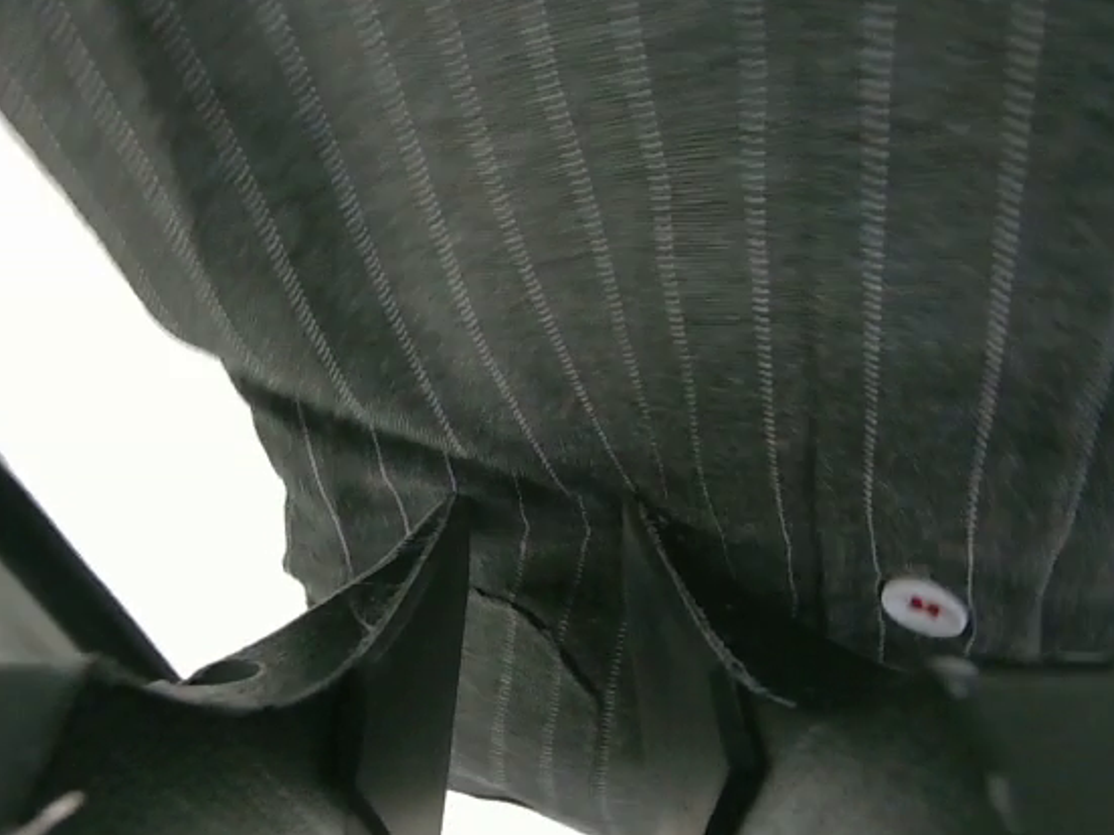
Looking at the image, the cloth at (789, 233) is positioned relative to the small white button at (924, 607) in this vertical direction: up.
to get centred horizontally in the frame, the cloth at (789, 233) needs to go left.
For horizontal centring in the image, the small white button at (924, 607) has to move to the left.
